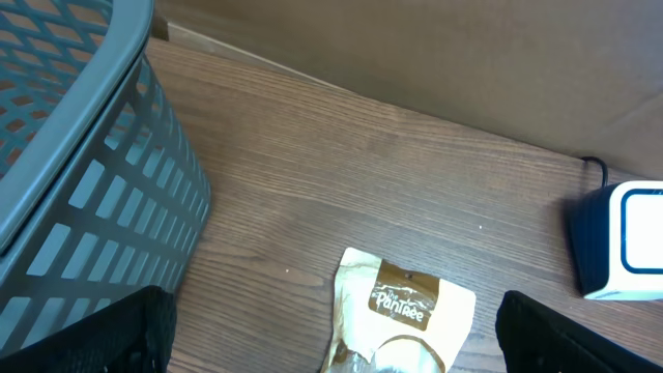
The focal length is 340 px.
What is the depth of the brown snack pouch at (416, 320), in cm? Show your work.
Actual size ≈ 14.8 cm
Endpoints: (334, 309), (469, 328)
Apparent size = √((469 - 334)² + (328 - 309)²) = 136 px
Distance from the camera = focal length × actual size / apparent size = 340 × 14.8 / 136 = 37.0 cm
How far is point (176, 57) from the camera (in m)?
0.498
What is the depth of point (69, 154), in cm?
13.2
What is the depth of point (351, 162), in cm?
44.1
